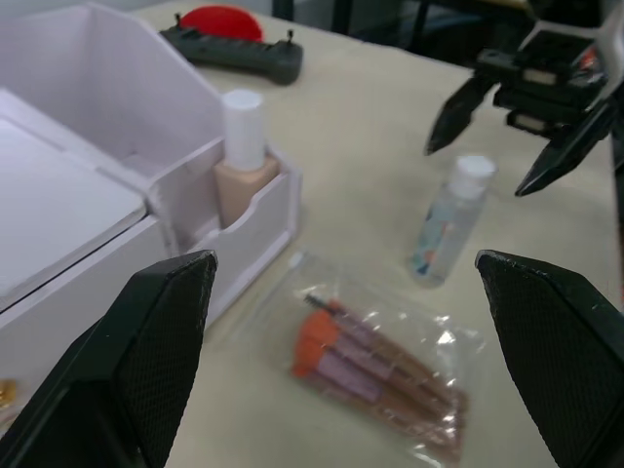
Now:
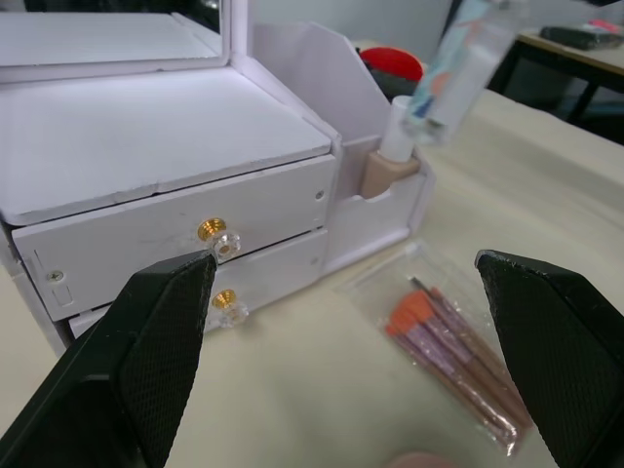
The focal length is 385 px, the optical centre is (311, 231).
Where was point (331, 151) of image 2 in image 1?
[150, 211]
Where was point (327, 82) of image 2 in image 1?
[139, 80]
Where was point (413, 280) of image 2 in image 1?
[308, 298]
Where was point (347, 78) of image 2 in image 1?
[162, 72]
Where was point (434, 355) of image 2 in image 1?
[352, 384]
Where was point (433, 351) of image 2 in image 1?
[350, 379]
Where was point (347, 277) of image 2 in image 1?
[234, 320]
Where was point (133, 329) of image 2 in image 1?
on the gripper
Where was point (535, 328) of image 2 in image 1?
on the gripper
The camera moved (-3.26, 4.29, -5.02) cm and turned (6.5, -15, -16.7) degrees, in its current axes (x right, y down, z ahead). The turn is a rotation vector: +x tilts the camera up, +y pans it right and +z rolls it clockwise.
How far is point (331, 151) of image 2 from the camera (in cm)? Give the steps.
In image 1: (150, 211)
Lens distortion: small
With the camera's turn undone = (150, 211) rotated by (-6.5, 15, 16.7) degrees = (264, 226)
Parallax in y = 226 - 151 = 75 px
Pixels from centre = 226 - 231 = -5 px
Depth = (focal length * move down - pixels from centre * move ahead) / parallax = (385 * 4.29 - (-5) * (-5.02)) / 75 = (1651.65 - 25.1) / 75 = 1626.55 / 75 = 21.7 cm
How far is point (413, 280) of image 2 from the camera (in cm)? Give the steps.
In image 1: (308, 298)
Lens distortion: small
With the camera's turn undone = (308, 298) rotated by (-6.5, 15, 16.7) degrees = (384, 357)
Parallax in y = 357 - 280 = 77 px
Pixels from centre = 357 - 231 = 126 px
Depth = (focal length * move down - pixels from centre * move ahead) / parallax = (385 * 4.29 - 126 * (-5.02)) / 77 = (1651.65 - (-632.52)) / 77 = 2284.17 / 77 = 29.7 cm
